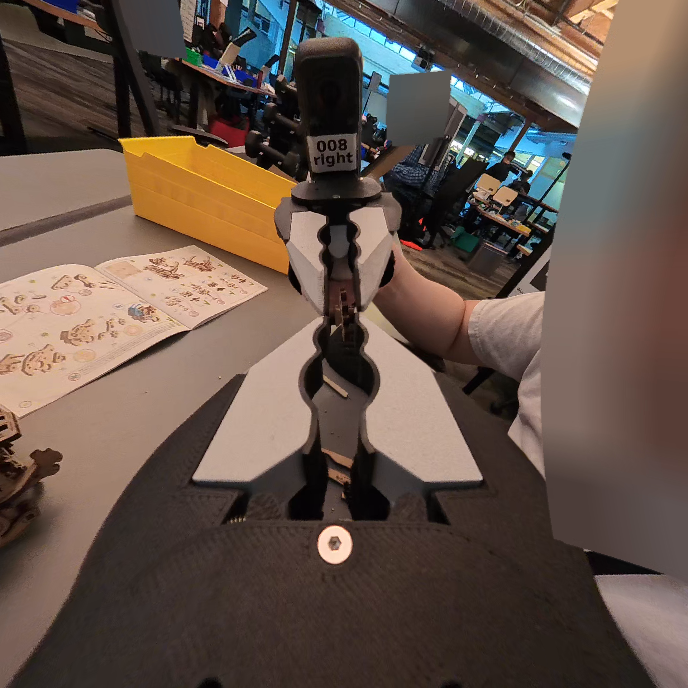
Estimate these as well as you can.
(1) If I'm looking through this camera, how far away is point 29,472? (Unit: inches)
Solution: about 6.2 in
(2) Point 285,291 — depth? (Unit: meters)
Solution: about 0.468 m
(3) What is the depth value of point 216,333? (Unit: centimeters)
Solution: about 33.8 cm
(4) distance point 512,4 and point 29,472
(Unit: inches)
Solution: about 265.9 in
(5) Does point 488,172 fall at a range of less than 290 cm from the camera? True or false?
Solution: false
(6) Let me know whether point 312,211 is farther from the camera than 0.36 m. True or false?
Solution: false
